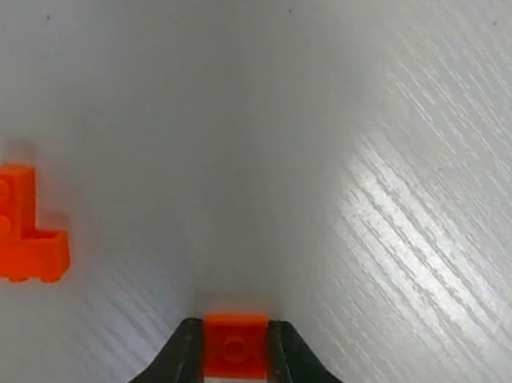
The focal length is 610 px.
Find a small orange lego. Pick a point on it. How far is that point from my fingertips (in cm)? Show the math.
Where the fingertips would meet: at (234, 330), depth ~ 14.9 cm
Small orange lego: at (236, 342), depth ~ 14.7 cm
Forward = object depth - fingertip depth = 14.7 - 14.9 = -0.2 cm
Right of the fingertips ~ 0.0 cm
Down from the fingertips ~ 0.3 cm
Straight-line distance = sqrt(forward**2 + right**2 + down**2) = sqrt((-0.2)**2 + 0.0**2 + 0.3**2) = 0.4 cm
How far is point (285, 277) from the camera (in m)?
0.147
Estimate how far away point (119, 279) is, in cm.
14.8
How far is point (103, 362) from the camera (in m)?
0.155
